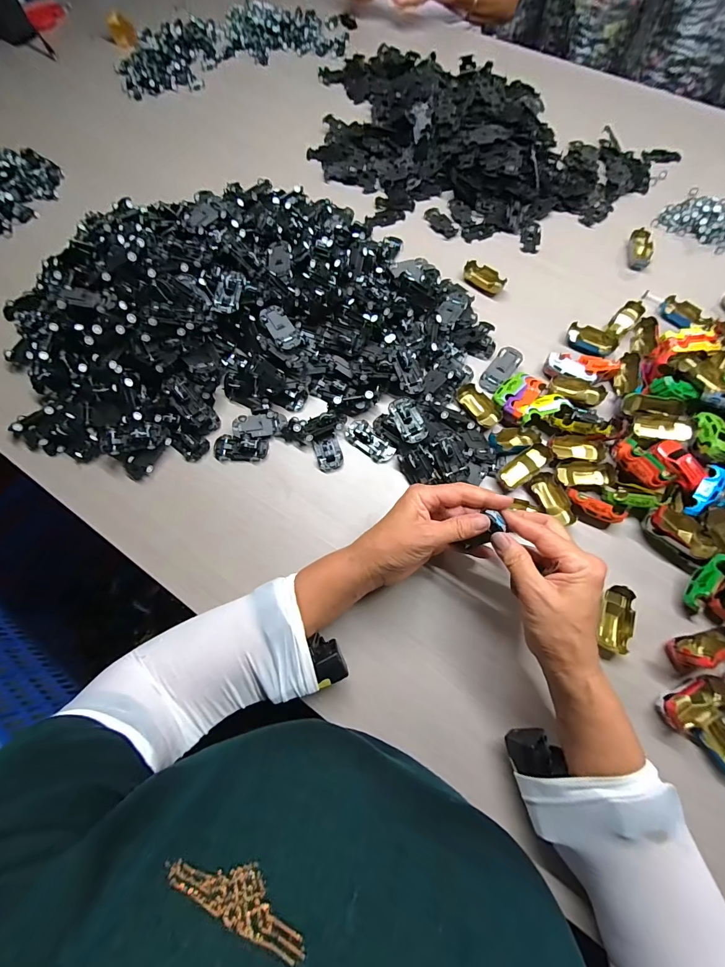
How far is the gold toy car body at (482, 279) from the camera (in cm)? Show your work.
Edge pixels: (463, 269), (503, 289)
Actual size ≈ 6.5 cm
Size in the image = √((503 − 463)² + (289 − 269)²) = 45 px
Focal length ≈ 370 px
Depth = focal length × actual size ÷ size in the image = 370 × 6.5 ÷ 45 = 53.4 cm
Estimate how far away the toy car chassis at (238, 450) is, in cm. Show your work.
Edge pixels: (213, 448), (268, 448)
Actual size ≈ 6.7 cm
Size in the image = 268 − 213 = 55 px
Depth = focal length × actual size ÷ size in the image = 370 × 6.7 ÷ 55 = 45.1 cm
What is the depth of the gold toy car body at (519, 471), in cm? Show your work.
Edge pixels: (498, 485), (549, 449)
Actual size ≈ 7.2 cm
Size in the image = √((549 − 498)² + (485 − 449)²) = 62 px
Depth = focal length × actual size ÷ size in the image = 370 × 7.2 ÷ 62 = 43.0 cm
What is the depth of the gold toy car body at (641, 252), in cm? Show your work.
Edge pixels: (640, 227), (640, 271)
Actual size ≈ 6.5 cm
Size in the image = 271 − 227 = 44 px
Depth = focal length × actual size ÷ size in the image = 370 × 6.5 ÷ 44 = 54.7 cm
